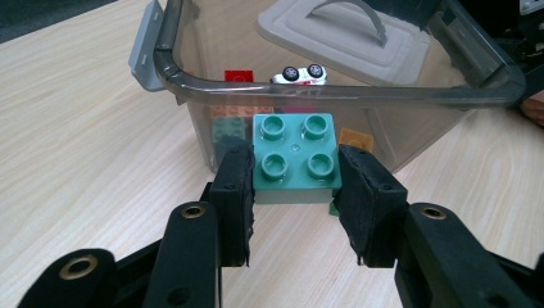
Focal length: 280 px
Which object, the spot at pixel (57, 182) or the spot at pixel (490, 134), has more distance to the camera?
spot at pixel (490, 134)
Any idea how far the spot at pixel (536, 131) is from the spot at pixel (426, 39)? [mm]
219
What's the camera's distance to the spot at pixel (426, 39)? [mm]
268
